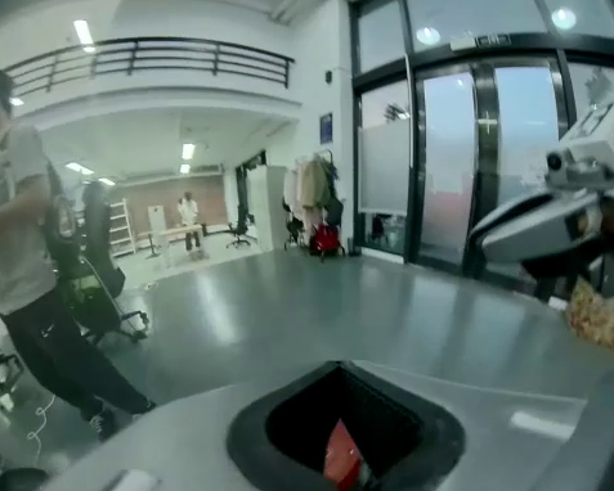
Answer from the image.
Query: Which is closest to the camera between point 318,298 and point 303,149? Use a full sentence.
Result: Of point 318,298 and point 303,149, the one in front from the camera's view is point 318,298.
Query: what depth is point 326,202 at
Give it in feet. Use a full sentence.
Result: The distance between the lens and point 326,202 is 8 feet.
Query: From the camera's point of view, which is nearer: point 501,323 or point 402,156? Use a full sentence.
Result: Depth-wise, of point 501,323 and point 402,156, the nearer is point 501,323.
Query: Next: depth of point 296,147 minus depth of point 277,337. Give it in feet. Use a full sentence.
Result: Along the optical axis, point 296,147 is offset behind point 277,337 by 7 feet.
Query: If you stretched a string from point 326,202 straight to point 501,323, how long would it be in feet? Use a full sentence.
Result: Point 326,202 and point 501,323 are 7 feet apart.
